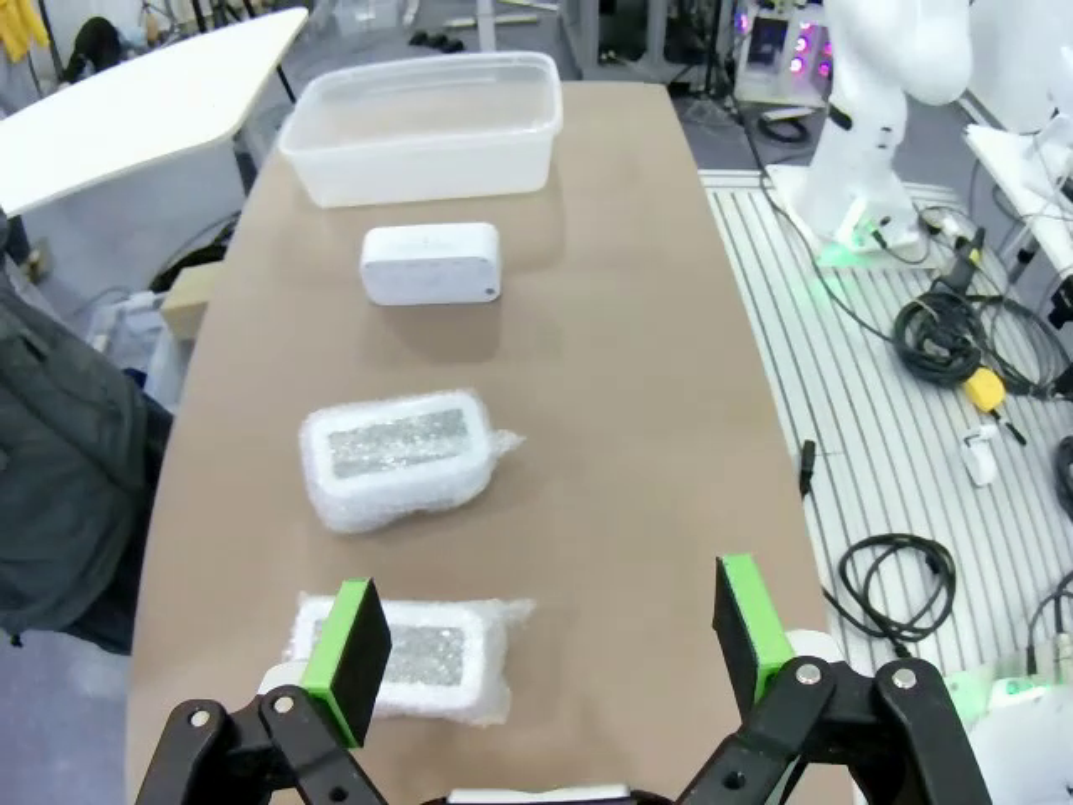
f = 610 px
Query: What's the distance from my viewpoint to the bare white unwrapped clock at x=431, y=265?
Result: ~56.1 cm
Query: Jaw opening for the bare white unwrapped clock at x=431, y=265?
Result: ~8.0 cm
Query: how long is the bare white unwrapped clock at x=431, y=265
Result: ~13.4 cm
